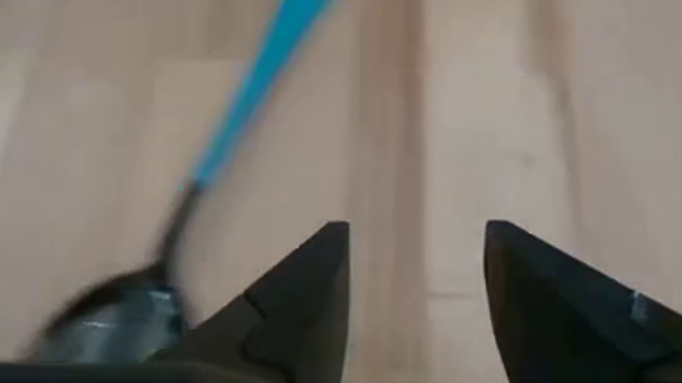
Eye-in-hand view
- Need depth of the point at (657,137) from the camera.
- 17.9 cm
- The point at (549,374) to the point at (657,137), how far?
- 12.9 cm
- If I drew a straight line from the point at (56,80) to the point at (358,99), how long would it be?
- 10.6 cm
